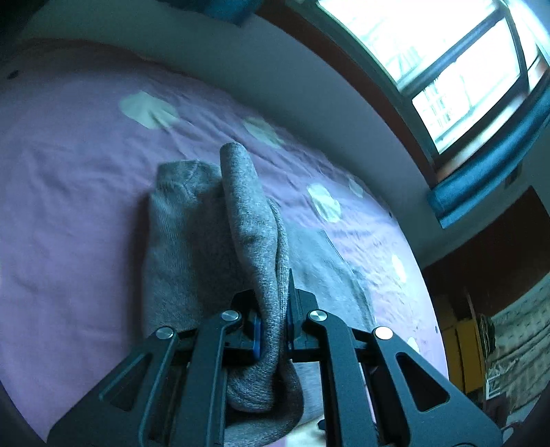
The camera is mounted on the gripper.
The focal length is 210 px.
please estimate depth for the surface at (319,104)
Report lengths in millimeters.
It's roughly 533 mm from the lens.
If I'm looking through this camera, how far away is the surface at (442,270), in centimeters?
155.3 cm.
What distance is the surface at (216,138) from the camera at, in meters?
Roughly 0.318 m.
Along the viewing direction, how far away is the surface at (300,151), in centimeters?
Looks like 49.7 cm.
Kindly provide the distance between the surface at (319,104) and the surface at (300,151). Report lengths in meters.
About 0.182 m.
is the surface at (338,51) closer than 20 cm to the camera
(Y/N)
N
